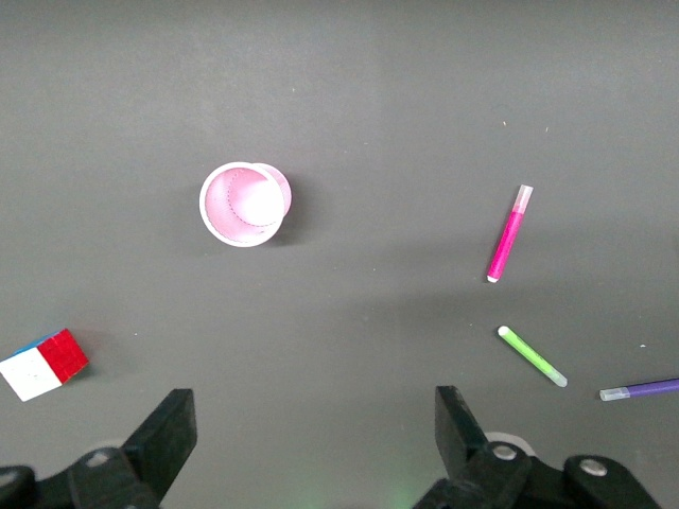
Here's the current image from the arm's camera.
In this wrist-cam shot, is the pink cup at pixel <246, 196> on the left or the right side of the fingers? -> Aligning the TCP with the pink cup at pixel <246, 196> requires a shift to the left.
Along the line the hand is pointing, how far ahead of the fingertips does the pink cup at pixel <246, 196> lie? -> Along the tool axis, the pink cup at pixel <246, 196> sits beyond the tool tip by 373 millimetres.
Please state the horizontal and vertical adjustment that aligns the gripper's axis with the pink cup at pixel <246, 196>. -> To center the pink cup at pixel <246, 196> on the tool axis, the gripper moves 113 millimetres left and 110 millimetres up.
